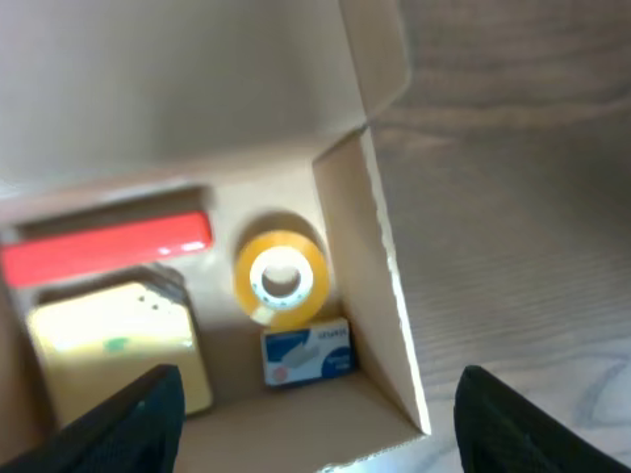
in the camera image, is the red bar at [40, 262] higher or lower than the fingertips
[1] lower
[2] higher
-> [2] higher
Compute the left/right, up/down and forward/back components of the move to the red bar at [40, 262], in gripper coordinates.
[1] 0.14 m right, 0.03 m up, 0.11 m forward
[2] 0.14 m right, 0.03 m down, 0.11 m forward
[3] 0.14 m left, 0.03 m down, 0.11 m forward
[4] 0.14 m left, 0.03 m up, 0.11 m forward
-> [3] 0.14 m left, 0.03 m down, 0.11 m forward
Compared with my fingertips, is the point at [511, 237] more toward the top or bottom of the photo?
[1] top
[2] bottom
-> [1] top
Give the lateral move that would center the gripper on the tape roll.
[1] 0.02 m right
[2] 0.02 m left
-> [2] 0.02 m left
